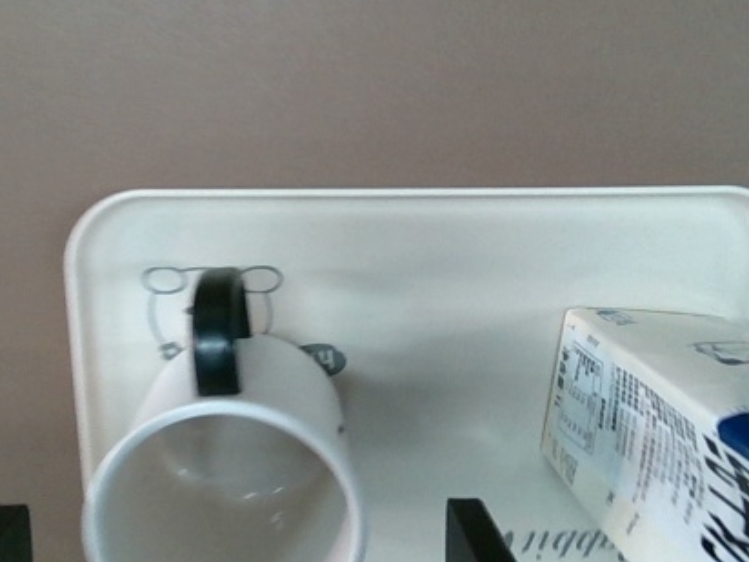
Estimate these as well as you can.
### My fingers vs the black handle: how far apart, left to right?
left: 1.3 centimetres

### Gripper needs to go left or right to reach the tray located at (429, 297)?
right

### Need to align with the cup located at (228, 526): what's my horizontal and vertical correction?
left: 1.5 centimetres; down: 6.8 centimetres

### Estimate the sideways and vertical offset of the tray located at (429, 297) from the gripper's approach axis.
right: 7.3 centimetres; up: 2.9 centimetres

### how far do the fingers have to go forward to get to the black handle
8.1 centimetres

